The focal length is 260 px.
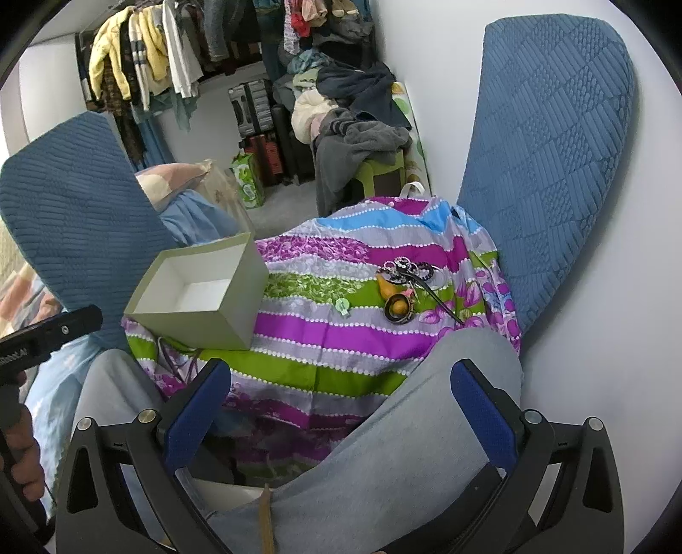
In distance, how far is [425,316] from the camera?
41.0cm

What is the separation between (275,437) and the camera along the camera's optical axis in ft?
2.001

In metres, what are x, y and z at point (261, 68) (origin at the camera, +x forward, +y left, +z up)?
(1.554, 0.645, 1.794)

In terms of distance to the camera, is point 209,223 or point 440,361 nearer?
point 440,361

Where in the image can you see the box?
(200, 294)

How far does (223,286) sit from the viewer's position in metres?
0.526

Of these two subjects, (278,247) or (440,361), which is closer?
(440,361)

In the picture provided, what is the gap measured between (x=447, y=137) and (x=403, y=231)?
415 mm

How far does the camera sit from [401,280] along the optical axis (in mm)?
470

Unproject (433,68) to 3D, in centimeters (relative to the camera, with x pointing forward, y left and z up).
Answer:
(58.0, -30.1, 68.8)

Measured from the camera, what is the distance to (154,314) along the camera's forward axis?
1.146 ft

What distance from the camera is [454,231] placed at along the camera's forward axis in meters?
0.482

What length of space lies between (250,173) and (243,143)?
0.331 metres

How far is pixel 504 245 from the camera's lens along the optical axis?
0.397m

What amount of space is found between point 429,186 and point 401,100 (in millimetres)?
433

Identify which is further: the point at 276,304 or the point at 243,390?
the point at 276,304

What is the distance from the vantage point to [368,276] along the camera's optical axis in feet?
1.586

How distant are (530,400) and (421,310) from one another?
33.0 cm
